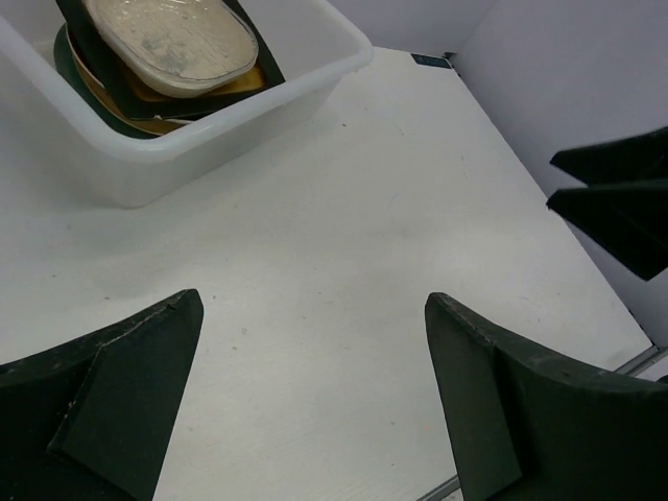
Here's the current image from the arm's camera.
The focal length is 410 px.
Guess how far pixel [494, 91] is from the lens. ~89.0 cm
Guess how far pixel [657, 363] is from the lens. ~64.0 cm
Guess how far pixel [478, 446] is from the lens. ~9.7 cm
